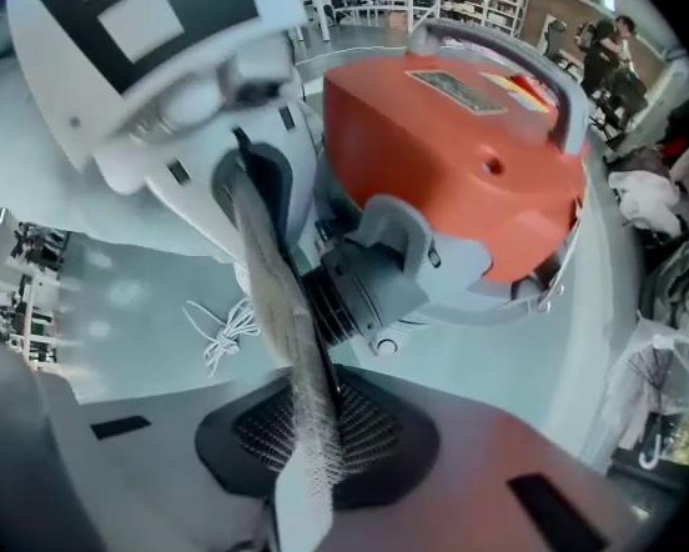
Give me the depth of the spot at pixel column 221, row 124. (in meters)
0.060m
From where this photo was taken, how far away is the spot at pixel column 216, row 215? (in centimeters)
8.4cm
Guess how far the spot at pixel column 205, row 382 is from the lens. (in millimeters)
447mm
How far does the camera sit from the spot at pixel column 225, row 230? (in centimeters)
9.2cm
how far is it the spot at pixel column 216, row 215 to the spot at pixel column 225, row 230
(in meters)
0.010m
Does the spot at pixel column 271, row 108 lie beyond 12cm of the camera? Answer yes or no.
No
